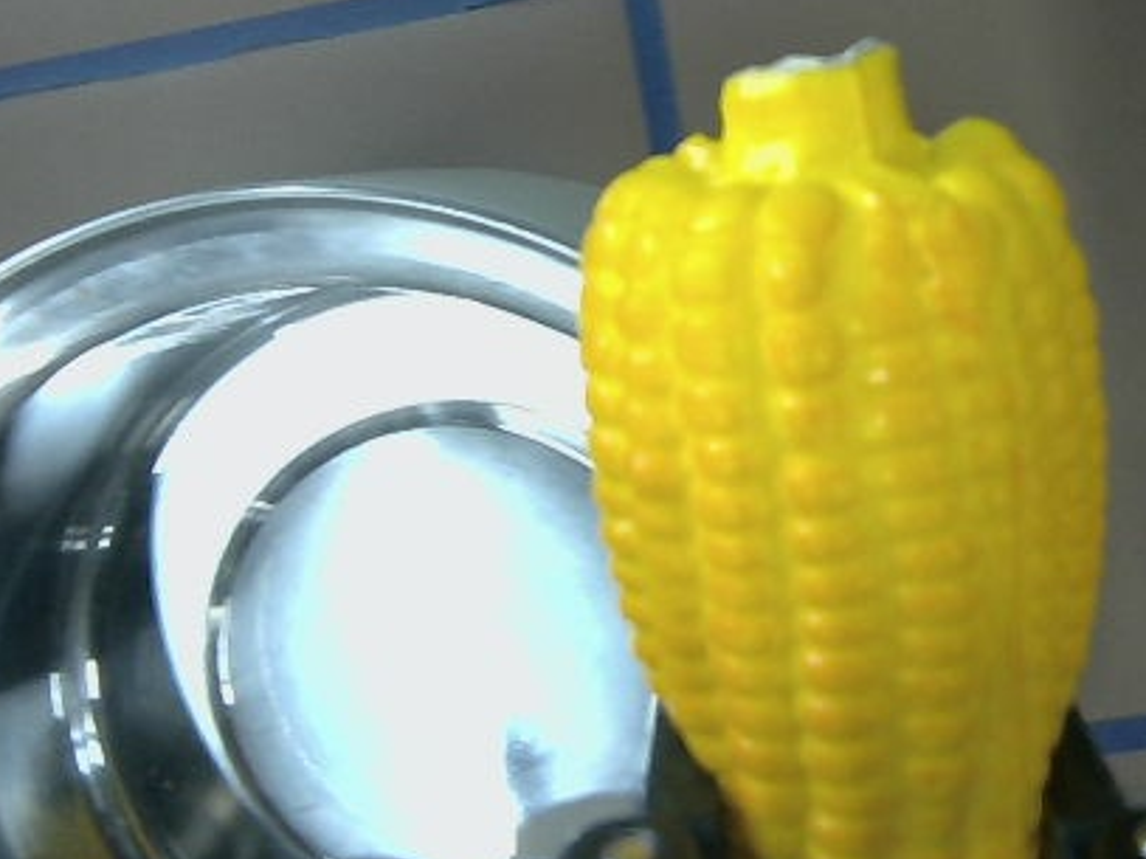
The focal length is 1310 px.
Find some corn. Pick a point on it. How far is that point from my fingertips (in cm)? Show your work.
Where the fingertips would meet: at (857, 737), depth ≈ 16.0 cm
Corn: at (840, 330), depth ≈ 10.6 cm
Ahead = object depth − fingertip depth = 10.6 − 16.0 = -5.4 cm
Right of the fingertips ≈ -0.6 cm
Down from the fingertips ≈ -5.3 cm
Distance = √(ahead² + right² + down²) = √((-5.4)² + (-0.6)² + (-5.3)²) = 7.6 cm
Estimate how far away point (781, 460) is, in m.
0.11
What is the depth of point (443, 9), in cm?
36.6
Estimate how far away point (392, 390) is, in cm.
32.7
